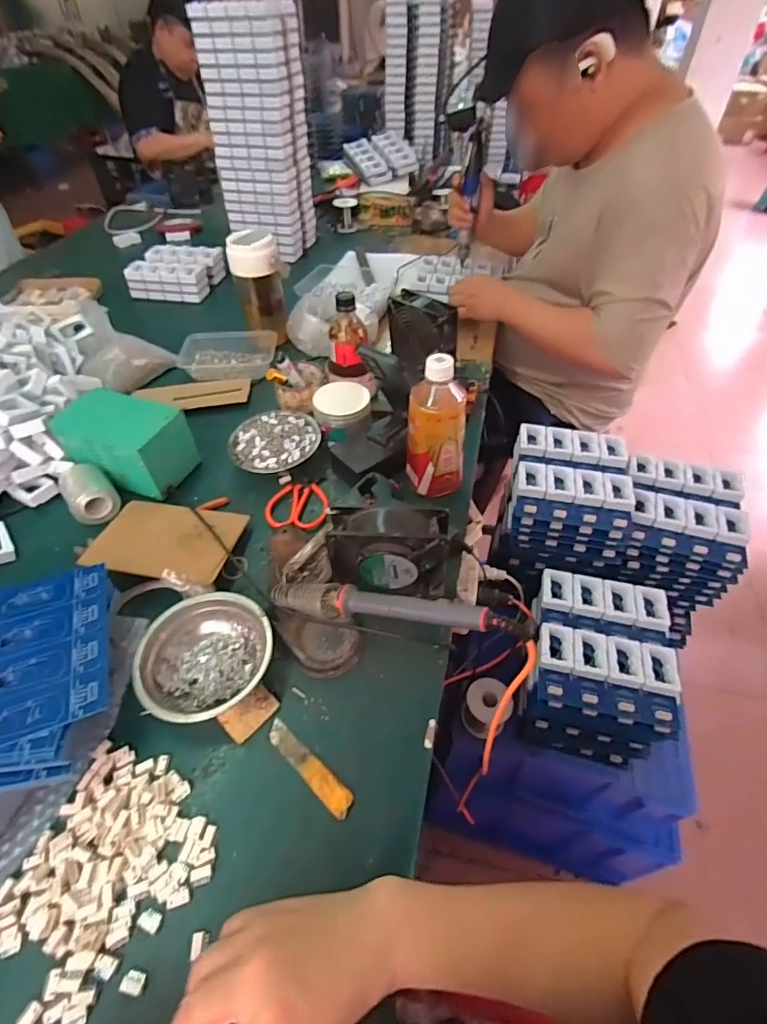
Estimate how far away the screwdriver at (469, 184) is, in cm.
99.4
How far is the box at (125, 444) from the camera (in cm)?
65.5
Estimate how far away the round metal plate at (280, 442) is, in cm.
68.3
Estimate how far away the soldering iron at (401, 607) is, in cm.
40.6
